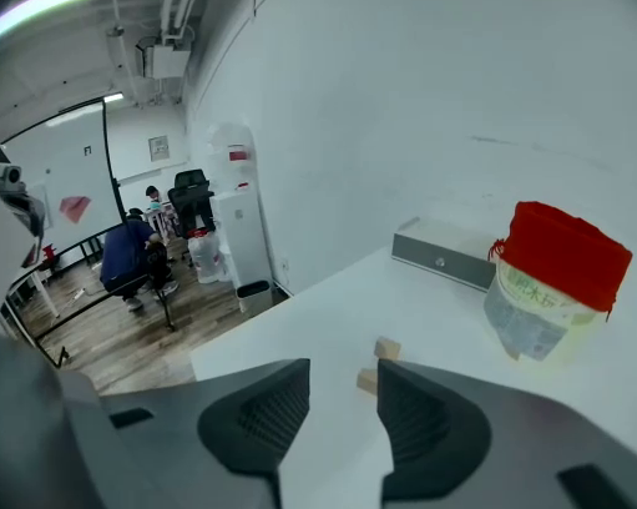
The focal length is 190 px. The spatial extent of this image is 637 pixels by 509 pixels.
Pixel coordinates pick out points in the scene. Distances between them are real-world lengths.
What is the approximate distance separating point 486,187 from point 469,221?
0.091 metres

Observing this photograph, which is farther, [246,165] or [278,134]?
[246,165]

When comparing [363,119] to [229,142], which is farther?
[229,142]

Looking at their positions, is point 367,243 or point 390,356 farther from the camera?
point 367,243

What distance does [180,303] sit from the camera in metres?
1.441

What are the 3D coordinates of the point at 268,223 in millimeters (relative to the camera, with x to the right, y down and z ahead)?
(-334, -205, 1261)

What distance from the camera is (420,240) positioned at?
1.187 feet

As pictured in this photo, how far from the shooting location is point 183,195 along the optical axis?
5.467ft

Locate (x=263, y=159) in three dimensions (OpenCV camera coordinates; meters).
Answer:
(-0.333, -0.567, 1.070)

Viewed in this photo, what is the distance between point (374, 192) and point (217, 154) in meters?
1.020

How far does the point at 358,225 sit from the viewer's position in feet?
2.198

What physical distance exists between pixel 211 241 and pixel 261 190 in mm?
782

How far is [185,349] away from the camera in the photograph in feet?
3.364

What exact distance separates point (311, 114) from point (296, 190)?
0.347 metres

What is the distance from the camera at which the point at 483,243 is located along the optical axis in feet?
1.024

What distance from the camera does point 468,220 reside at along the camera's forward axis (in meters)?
0.377

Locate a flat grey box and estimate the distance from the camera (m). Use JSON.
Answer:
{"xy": [443, 251], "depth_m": 0.328}

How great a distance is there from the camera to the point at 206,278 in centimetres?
167.1
